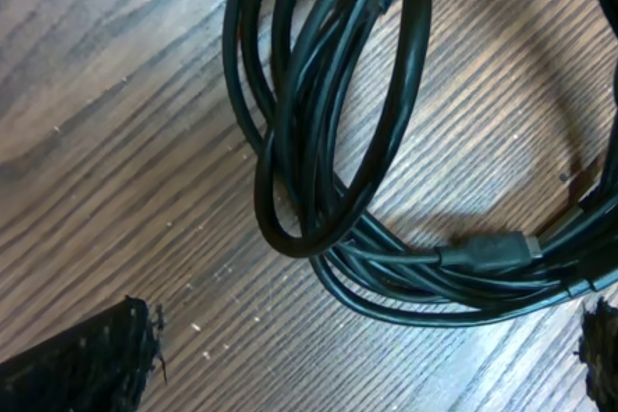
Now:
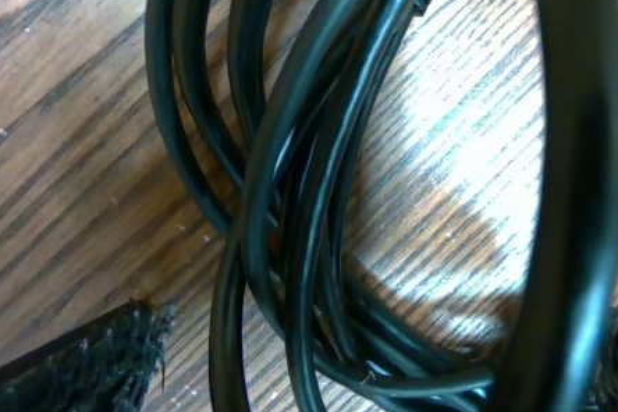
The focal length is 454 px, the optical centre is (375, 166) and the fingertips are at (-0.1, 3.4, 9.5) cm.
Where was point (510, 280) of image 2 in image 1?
[452, 202]
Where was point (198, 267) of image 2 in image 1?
[237, 177]
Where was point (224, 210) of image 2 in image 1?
[259, 135]
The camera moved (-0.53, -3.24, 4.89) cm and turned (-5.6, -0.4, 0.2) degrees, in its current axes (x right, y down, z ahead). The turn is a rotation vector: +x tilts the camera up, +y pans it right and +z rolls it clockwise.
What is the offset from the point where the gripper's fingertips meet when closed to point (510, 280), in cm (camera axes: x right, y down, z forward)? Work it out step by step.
In image 1: (452, 202)
Lens distortion: small
Without the rotation = (452, 202) rotated by (5.6, 0.4, -0.2) degrees = (455, 157)
Shift in y = 157 - 280 = -123 px
Pixels from centre = 157 - 166 = -9 px
Depth = (focal length · move down - pixels from centre · move ahead) / shift = (454 · (-3.24) - (-9) · 4.89) / (-123) = (-1470.96 - (-44.01)) / (-123) = -1426.95 / (-123) = 11.6 cm
Right of the camera = (x - centre x) · depth / focal length = (510 - 375) · 11.6 / 454 = 3.4 cm
Down from the camera = (y - centre y) · depth / focal length = (280 - 166) · 11.6 / 454 = 2.9 cm
From the fingertips = (right, down, depth) - fingertips = (3.4, 2.9, 11.6) - (-0.1, 3.4, 9.5) = (3.5, -0.5, 2.1) cm
Between the fingers? no
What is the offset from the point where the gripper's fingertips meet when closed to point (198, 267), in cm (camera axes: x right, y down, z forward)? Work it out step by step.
In image 1: (237, 177)
Lens distortion: small
Without the rotation = (237, 177) rotated by (5.6, 0.4, -0.2) degrees = (240, 133)
Shift in y = 133 - 267 = -134 px
Pixels from centre = 133 - 166 = -33 px
Depth = (focal length · move down - pixels from centre · move ahead) / shift = (454 · (-3.24) - (-33) · 4.89) / (-134) = (-1470.96 - (-161.37)) / (-134) = -1309.59 / (-134) = 9.8 cm
Right of the camera = (x - centre x) · depth / focal length = (198 - 375) · 9.8 / 454 = -3.8 cm
Down from the camera = (y - centre y) · depth / focal length = (267 - 166) · 9.8 / 454 = 2.2 cm
From the fingertips = (right, down, depth) - fingertips = (-3.8, 2.2, 9.8) - (-0.1, 3.4, 9.5) = (-3.7, -1.2, 0.3) cm
Between the fingers? maybe
